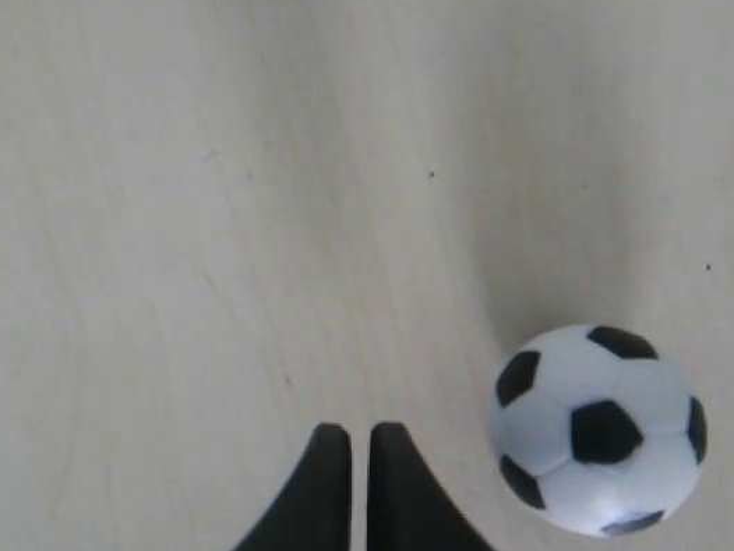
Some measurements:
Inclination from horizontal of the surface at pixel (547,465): 34°
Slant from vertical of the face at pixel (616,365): 37°
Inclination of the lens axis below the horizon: 81°
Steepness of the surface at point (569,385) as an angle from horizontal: 46°
